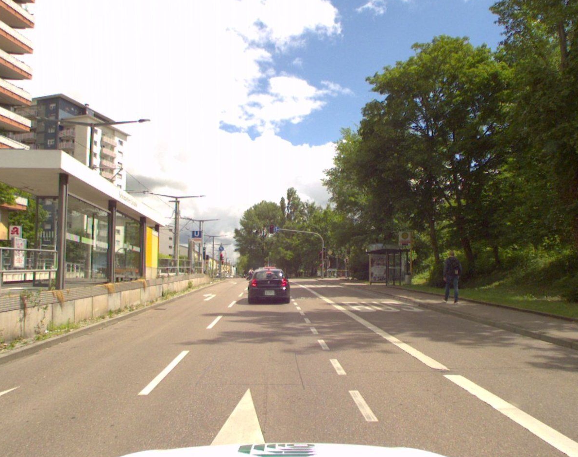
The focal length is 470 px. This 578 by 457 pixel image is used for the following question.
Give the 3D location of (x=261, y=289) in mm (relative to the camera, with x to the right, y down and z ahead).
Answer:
(-1094, 2361, 18163)

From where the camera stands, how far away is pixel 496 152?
914 inches

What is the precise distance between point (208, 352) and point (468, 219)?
24.6 meters

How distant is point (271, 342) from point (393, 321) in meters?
4.67

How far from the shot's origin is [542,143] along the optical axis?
579 inches

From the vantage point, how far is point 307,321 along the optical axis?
41.7ft

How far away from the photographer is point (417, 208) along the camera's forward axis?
29.5m

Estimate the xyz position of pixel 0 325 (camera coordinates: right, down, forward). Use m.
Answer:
(-5.20, 1.72, 8.15)

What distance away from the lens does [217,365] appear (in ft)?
23.1

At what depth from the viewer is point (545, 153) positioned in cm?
1765

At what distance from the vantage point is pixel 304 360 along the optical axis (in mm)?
7375

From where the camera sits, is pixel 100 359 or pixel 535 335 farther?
pixel 535 335

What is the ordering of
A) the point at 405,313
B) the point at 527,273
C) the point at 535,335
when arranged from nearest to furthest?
1. the point at 535,335
2. the point at 405,313
3. the point at 527,273

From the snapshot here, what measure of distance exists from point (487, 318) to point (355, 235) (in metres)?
28.8

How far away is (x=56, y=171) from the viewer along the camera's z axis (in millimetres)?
10800

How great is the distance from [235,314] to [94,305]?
13.7ft

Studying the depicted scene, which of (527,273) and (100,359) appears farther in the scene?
(527,273)

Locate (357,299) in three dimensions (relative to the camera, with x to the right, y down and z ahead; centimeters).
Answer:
(290, 308, 2024)

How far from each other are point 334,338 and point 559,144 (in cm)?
980

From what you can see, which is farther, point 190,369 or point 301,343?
point 301,343

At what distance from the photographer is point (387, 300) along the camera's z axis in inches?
795

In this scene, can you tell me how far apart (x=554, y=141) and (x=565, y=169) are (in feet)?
4.26

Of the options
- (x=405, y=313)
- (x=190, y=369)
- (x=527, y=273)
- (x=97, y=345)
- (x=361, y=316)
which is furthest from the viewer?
(x=527, y=273)
